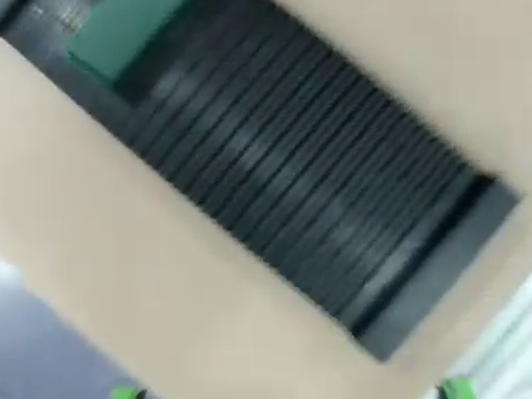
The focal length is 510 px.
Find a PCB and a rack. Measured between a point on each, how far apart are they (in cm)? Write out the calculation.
PCB: at (132, 7), depth ≈ 35.5 cm
Rack: at (295, 172), depth ≈ 40.8 cm
Difference in the image plane ≈ 17.8 cm
Depth difference = 40.8 - 35.5 = 5.3 cm
Distance = sqrt(difference in the image plane^2 + depth difference^2) = sqrt(17.8^2 + 5.3^2) = 18.6 cm
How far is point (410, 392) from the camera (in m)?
0.45
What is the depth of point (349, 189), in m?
0.41
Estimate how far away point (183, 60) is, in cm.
40.3
